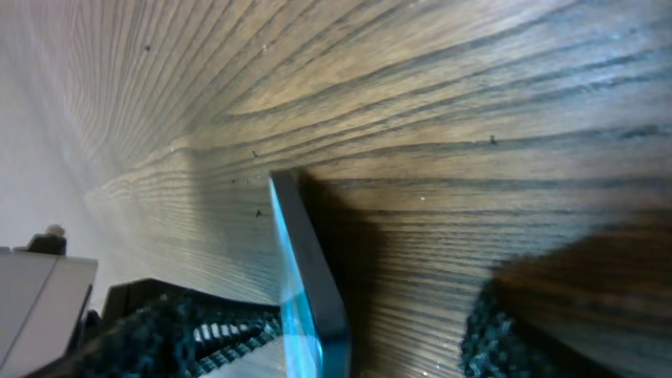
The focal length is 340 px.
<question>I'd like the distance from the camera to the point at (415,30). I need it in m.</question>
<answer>0.082 m</answer>
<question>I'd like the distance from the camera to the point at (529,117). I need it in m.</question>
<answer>0.072 m</answer>
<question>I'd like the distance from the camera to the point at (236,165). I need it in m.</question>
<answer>0.169 m</answer>
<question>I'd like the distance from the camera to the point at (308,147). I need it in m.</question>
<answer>0.126 m</answer>
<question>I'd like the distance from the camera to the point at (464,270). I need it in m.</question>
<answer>0.098 m</answer>
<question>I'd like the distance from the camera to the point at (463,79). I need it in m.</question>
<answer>0.079 m</answer>
